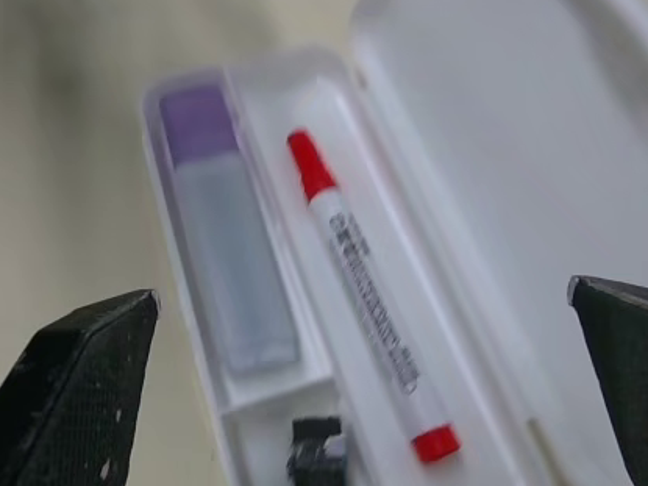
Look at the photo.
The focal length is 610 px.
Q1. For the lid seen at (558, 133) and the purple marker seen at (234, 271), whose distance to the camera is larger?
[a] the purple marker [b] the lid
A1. a

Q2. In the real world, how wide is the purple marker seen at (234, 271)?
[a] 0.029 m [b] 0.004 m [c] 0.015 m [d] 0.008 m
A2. a

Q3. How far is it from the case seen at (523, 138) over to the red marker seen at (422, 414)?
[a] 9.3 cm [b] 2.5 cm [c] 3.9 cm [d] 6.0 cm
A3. a

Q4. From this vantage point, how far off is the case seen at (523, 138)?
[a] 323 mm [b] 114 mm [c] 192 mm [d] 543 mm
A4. c

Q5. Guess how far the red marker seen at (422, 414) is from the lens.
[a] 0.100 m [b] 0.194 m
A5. b

